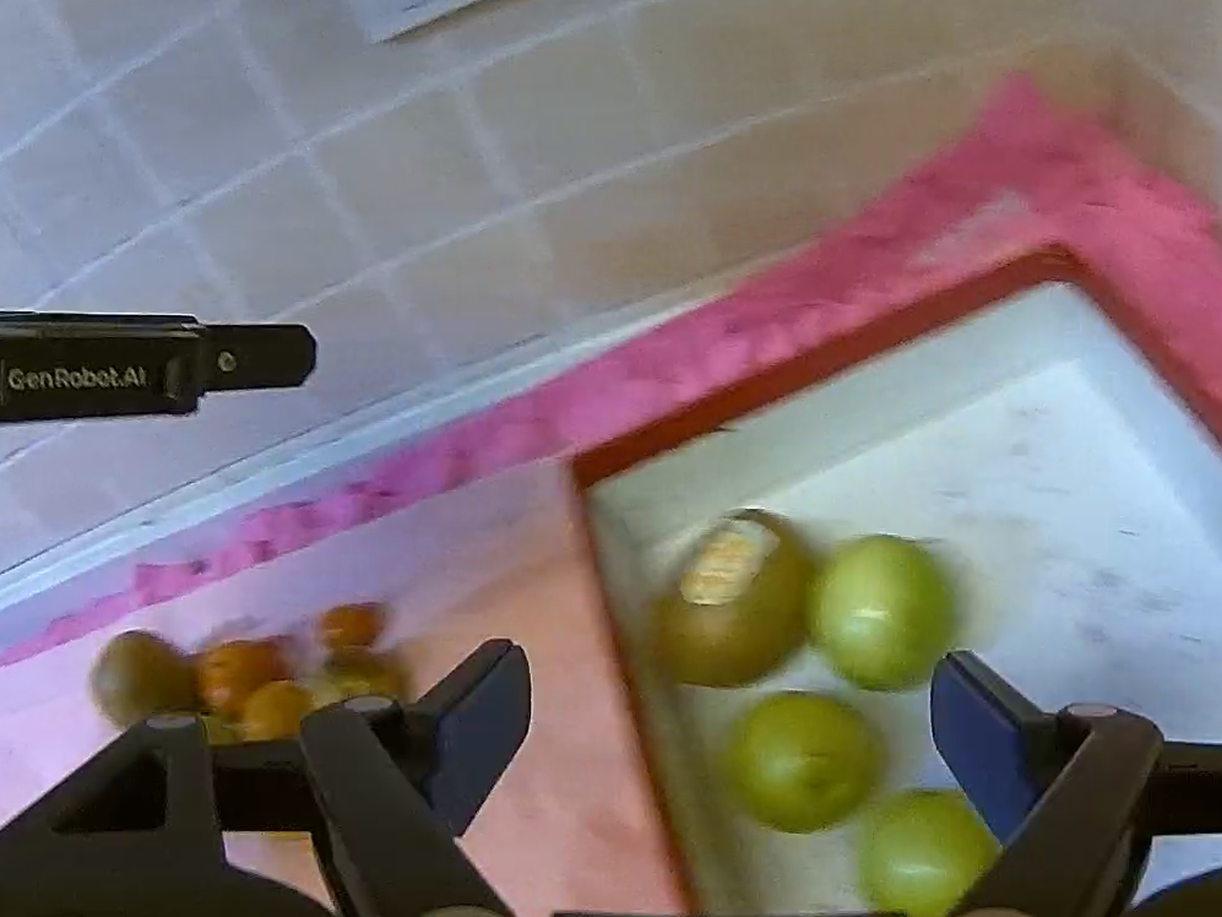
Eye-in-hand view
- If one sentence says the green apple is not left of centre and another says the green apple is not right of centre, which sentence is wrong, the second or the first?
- the second
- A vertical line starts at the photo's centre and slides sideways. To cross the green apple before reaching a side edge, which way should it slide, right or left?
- right
